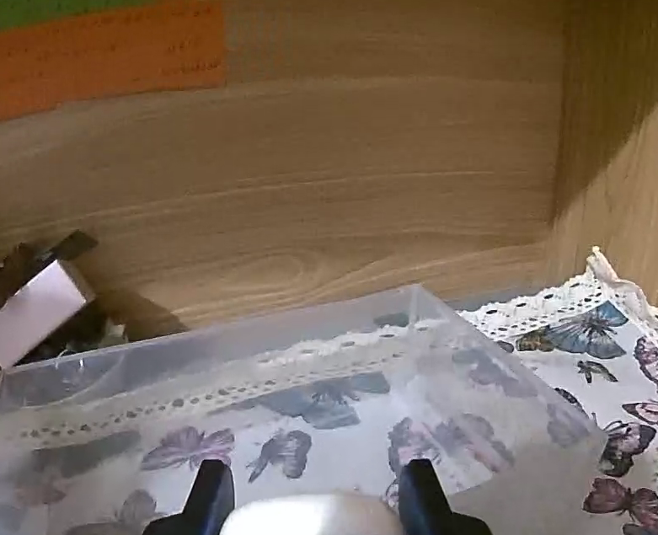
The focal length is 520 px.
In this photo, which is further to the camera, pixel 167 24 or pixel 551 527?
pixel 167 24

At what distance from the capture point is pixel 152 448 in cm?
28.5

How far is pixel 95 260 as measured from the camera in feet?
1.166

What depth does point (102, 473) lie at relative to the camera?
26.4 cm

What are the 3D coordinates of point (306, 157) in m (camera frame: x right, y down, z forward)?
(-0.017, -0.085, 0.392)

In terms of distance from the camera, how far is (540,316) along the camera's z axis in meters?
0.419

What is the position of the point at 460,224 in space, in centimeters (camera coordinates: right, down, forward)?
(12.0, -4.1, 46.7)

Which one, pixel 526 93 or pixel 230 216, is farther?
pixel 526 93

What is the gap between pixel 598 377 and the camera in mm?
347

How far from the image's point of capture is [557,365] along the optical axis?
1.196 ft

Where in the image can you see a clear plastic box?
(233, 441)

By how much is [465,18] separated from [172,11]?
235 millimetres

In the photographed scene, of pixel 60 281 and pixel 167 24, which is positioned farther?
pixel 167 24

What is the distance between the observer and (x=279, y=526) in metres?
0.087

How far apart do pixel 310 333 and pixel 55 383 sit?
0.167 metres

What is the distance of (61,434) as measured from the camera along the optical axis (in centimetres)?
26.8

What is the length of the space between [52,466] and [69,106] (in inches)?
9.27

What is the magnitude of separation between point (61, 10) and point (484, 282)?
17.24 inches
